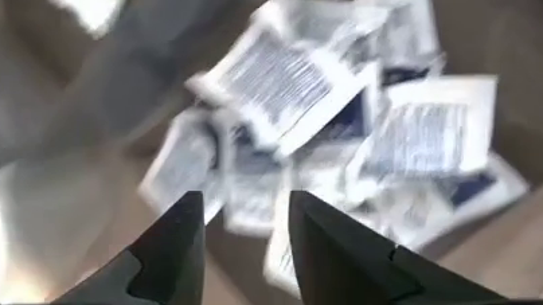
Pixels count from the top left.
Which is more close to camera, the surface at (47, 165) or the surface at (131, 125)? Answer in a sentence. The surface at (47, 165) is closer.
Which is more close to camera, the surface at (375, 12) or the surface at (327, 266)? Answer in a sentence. The surface at (327, 266) is closer.
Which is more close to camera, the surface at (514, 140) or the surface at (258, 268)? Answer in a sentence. The surface at (514, 140) is closer.
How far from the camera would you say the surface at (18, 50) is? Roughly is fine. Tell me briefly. Estimated at 9 inches.
